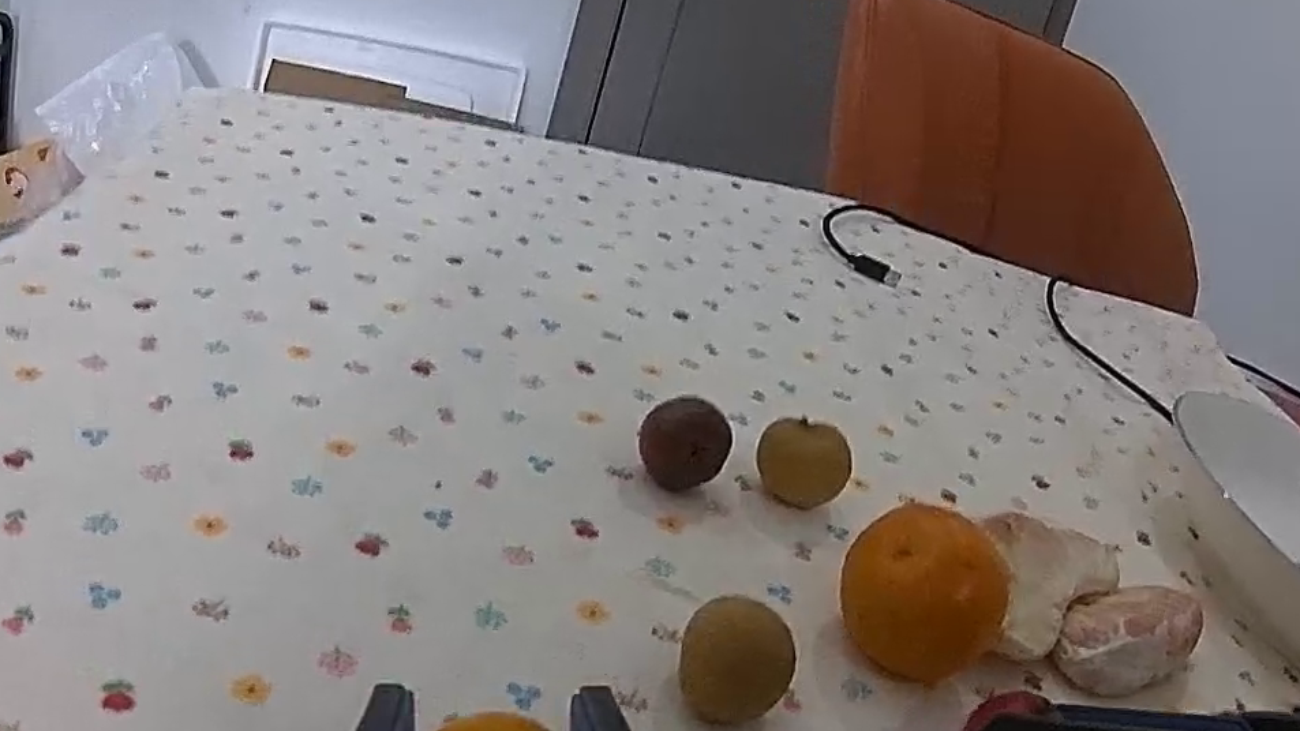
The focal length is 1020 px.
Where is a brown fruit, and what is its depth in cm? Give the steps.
Pixel: (686, 437)
Opposite edges: (644, 464), (726, 418)
Apparent size = sqrt((726 - 644)^2 + (464 - 418)^2) = 94 px
Real size: about 2.6 cm
Depth = focal length * real size / apparent size = 1020 * 2.6 / 94 = 28.2 cm
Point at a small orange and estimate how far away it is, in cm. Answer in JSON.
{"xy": [921, 572], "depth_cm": 22.2}
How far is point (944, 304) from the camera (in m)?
0.489
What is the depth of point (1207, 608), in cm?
29.4
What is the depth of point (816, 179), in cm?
176.6
